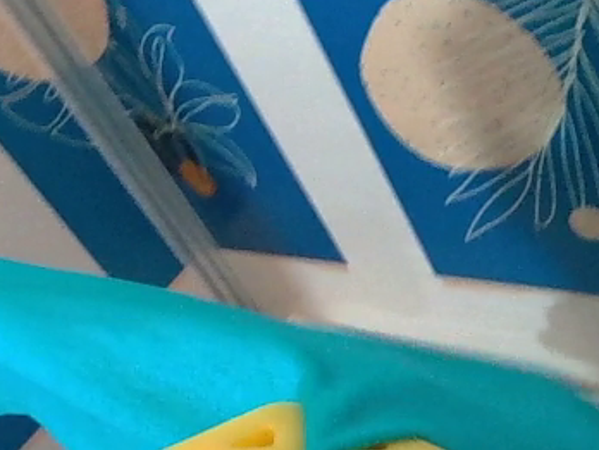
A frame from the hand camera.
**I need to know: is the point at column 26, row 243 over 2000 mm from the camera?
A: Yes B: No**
B

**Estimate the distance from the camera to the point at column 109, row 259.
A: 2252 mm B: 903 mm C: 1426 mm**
B

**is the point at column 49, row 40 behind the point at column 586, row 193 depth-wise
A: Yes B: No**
A

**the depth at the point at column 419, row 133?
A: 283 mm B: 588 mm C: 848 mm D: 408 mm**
B

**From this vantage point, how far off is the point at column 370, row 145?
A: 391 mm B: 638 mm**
B

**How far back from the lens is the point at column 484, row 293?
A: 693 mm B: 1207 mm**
A

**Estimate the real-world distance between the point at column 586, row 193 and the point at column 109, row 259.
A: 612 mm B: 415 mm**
A

